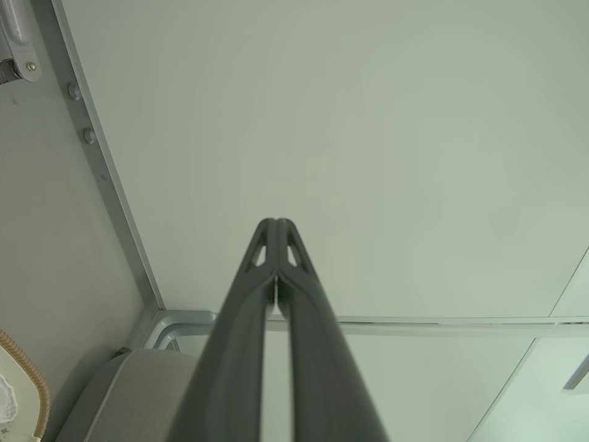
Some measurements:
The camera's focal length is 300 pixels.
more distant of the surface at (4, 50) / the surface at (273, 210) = The surface at (273, 210).
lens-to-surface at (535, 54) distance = 47 centimeters.
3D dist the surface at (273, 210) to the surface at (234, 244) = 15 centimeters.
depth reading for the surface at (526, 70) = 49 centimeters.
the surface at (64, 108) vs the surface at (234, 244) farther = The surface at (234, 244).
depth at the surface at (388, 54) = 51 centimeters.
